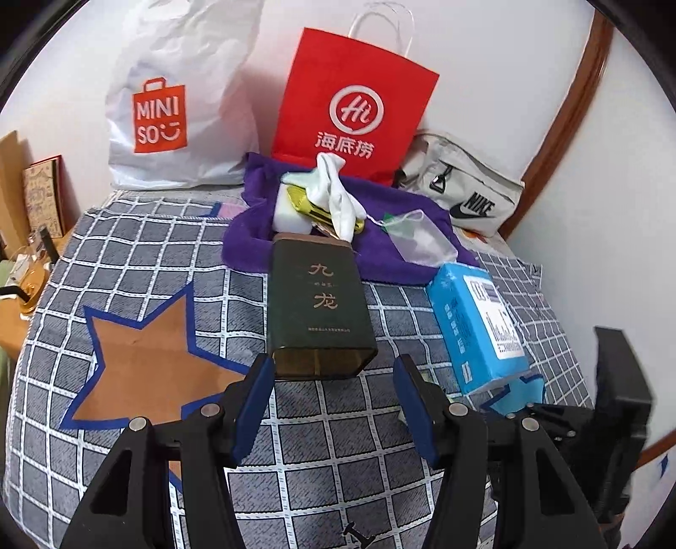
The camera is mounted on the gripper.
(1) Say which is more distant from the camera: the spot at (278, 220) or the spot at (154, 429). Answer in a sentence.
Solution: The more distant is the spot at (278, 220).
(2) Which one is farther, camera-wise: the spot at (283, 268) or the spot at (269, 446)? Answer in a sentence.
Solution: The spot at (283, 268) is more distant.
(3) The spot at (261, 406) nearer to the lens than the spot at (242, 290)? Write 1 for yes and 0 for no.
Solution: 1
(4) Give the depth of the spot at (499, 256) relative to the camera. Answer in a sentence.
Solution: That's 0.514 m.
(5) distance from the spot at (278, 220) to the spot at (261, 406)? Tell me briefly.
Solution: Looks like 0.253 m.
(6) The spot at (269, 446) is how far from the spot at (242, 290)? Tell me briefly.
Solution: 0.151 m
